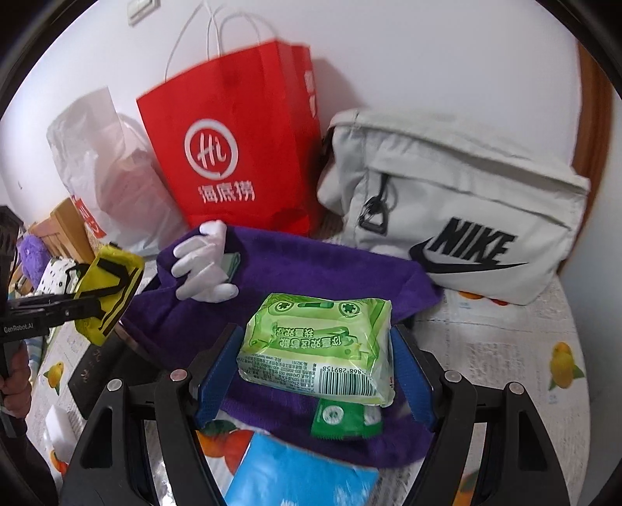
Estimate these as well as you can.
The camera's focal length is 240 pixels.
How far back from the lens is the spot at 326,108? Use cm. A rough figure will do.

about 30 cm

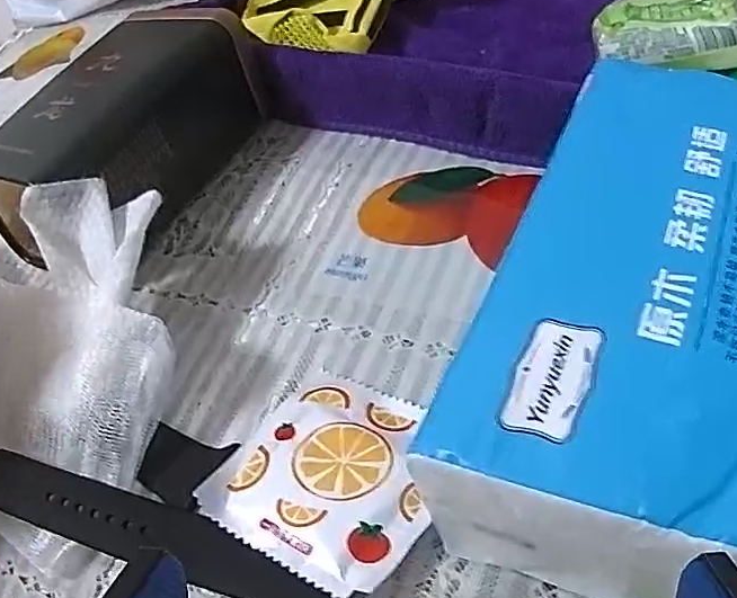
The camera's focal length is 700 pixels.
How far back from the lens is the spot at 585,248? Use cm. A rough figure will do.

about 16 cm

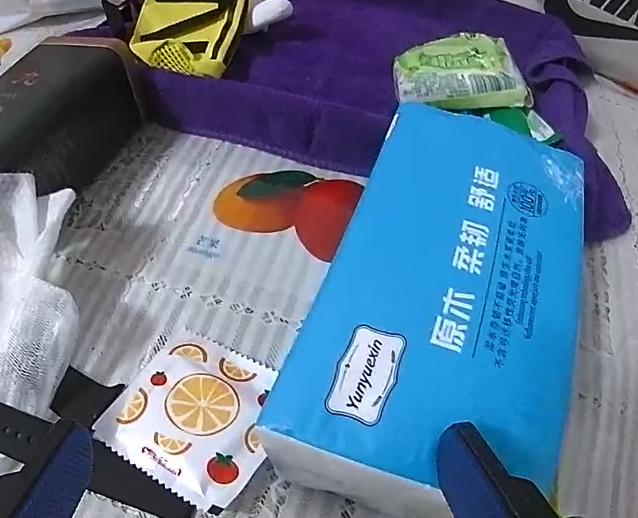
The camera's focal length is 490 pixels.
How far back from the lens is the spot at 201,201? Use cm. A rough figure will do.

about 25 cm

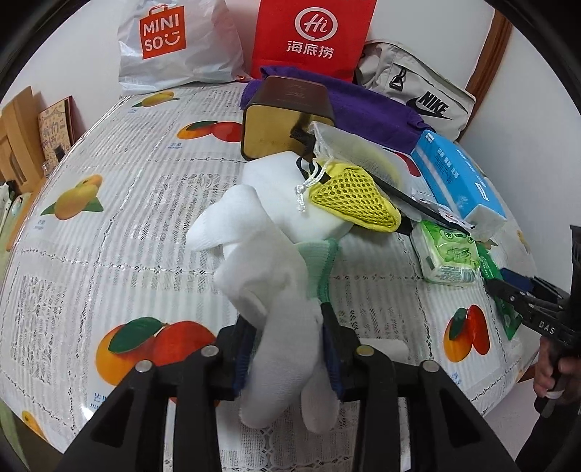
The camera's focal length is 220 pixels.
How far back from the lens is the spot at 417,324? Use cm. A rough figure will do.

about 14 cm

